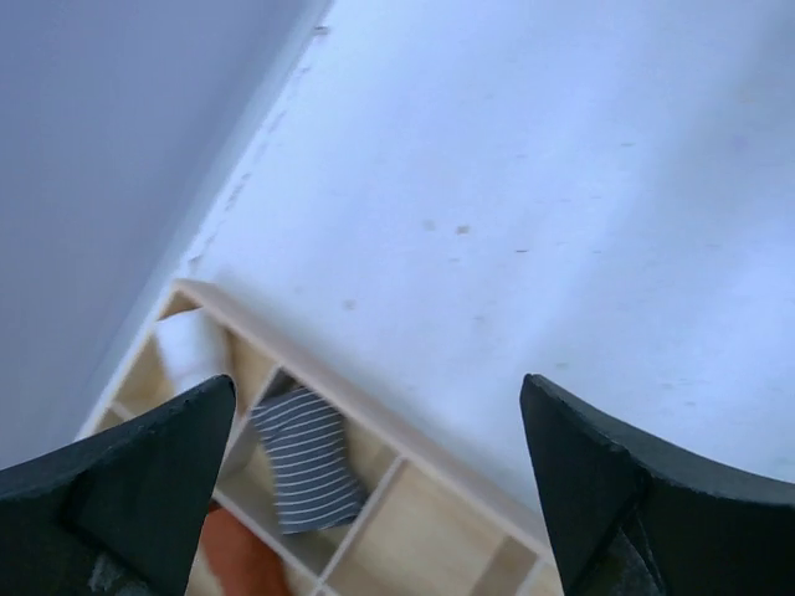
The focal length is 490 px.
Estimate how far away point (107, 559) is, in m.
0.082
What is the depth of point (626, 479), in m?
0.081
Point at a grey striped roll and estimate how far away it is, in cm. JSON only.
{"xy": [321, 496], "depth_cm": 33.6}
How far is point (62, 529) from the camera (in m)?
0.071
